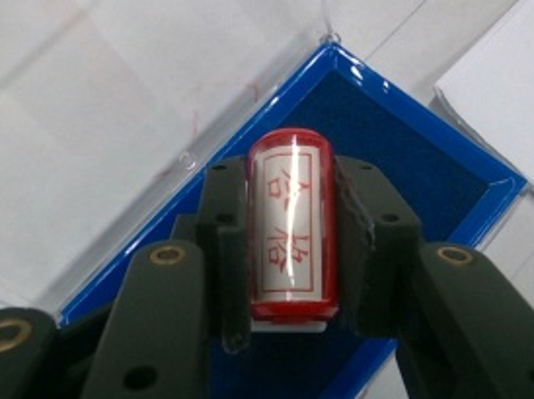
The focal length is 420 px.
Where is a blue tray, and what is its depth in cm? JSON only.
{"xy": [285, 386], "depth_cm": 12.3}
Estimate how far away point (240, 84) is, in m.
0.164
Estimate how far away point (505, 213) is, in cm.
13.4
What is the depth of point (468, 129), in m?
0.150
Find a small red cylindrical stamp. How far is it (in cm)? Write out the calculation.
Pixel: (291, 215)
Edge pixels: (290, 129), (294, 323)
Apparent size = sqrt((294 - 290)^2 + (323 - 129)^2) = 194 px
Physical size ≈ 4.9 cm
Distance = focal length * physical size / apparent size = 420 * 4.9 / 194 = 10.6 cm
